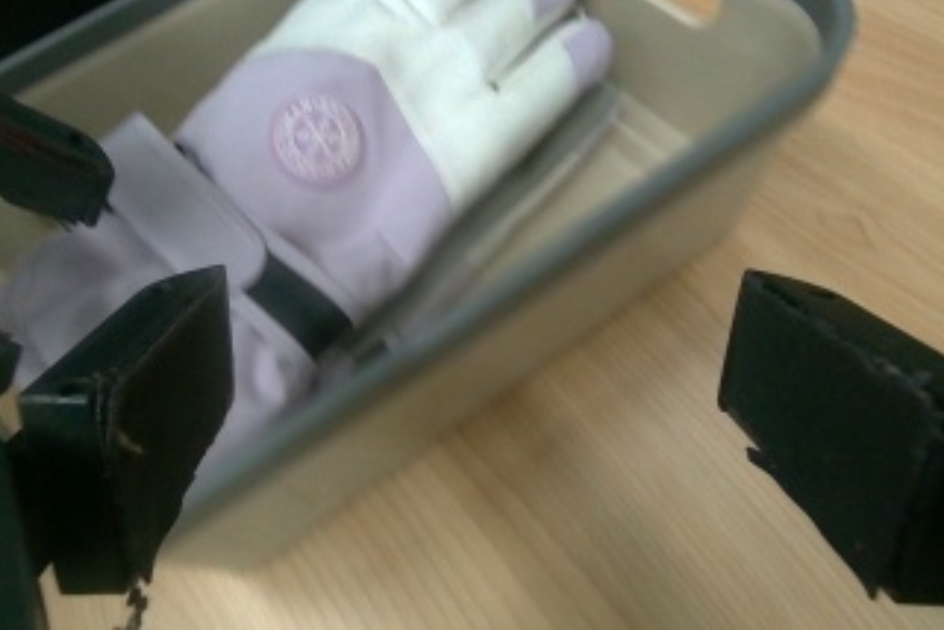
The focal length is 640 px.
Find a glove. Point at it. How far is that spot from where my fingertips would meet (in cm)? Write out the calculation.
Where the fingertips would meet: at (463, 325), depth ≈ 11.2 cm
Glove: at (424, 63), depth ≈ 21.2 cm
Forward = object depth − fingertip depth = 21.2 − 11.2 = 10.0 cm
Right of the fingertips ≈ -0.5 cm
Down from the fingertips ≈ -8.0 cm
Straight-line distance = √(forward² + right² + down²) = √(10.0² + (-0.5)² + (-8.0)²) = 12.8 cm
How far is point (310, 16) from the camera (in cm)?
22.1
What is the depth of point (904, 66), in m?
0.267
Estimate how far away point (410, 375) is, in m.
0.148
